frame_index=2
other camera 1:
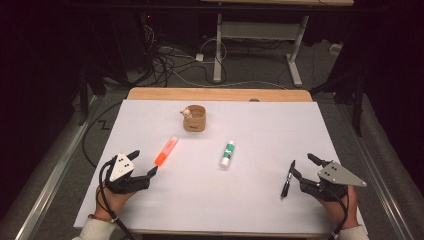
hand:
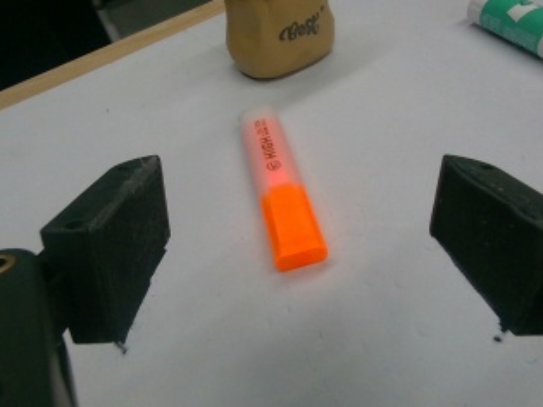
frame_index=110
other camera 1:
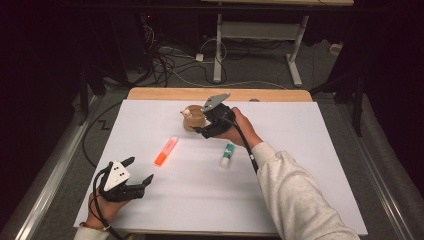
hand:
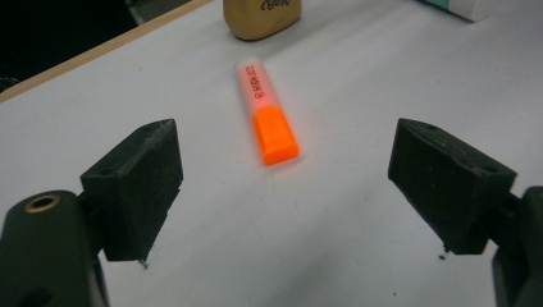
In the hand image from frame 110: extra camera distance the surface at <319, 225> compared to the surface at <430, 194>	0.065 m.
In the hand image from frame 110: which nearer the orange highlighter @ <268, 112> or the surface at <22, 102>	The orange highlighter @ <268, 112>.
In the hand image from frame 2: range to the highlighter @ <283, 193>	0.186 m.
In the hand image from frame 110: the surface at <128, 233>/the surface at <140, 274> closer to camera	The surface at <128, 233>.
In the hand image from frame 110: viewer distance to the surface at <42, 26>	1.285 m.
